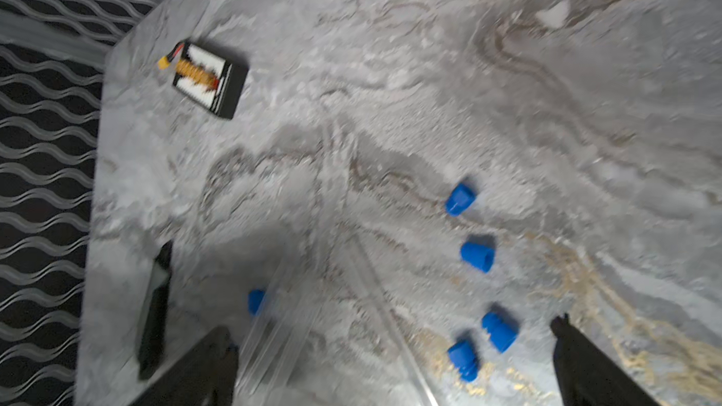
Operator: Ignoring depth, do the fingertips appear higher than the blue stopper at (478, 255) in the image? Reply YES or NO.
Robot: NO
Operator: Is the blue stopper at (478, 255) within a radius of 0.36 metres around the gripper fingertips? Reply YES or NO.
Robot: YES
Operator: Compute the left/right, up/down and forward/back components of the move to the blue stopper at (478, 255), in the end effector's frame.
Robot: right 0.051 metres, then down 0.074 metres, then forward 0.117 metres
